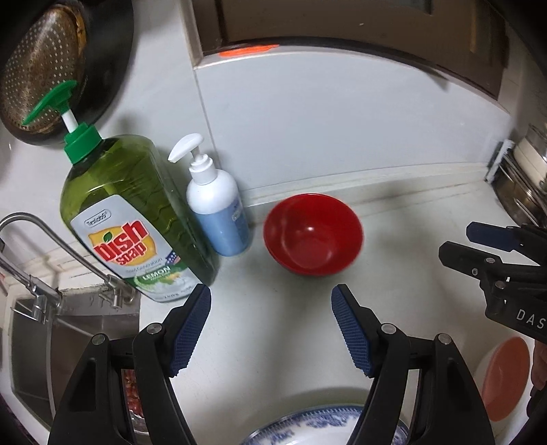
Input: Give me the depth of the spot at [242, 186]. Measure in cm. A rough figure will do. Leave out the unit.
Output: 28
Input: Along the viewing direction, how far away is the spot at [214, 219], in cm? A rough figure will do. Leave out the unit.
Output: 21
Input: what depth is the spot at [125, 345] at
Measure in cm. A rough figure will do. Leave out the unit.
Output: 6
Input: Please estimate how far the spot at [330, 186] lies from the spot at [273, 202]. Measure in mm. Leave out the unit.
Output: 89
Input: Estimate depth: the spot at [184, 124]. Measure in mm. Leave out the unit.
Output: 189
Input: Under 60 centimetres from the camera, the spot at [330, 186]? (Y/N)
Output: Y
